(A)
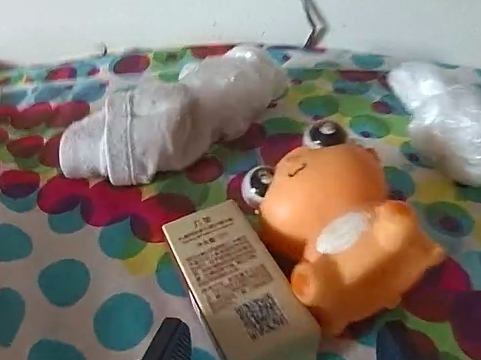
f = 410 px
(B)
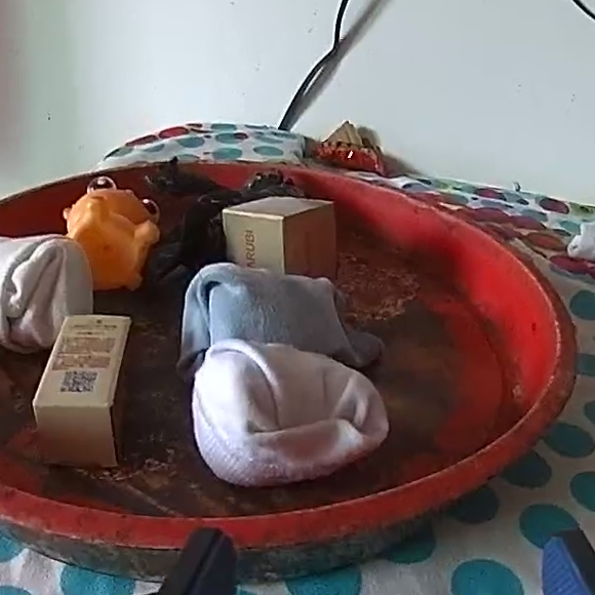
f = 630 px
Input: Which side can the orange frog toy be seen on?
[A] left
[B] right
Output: [A]
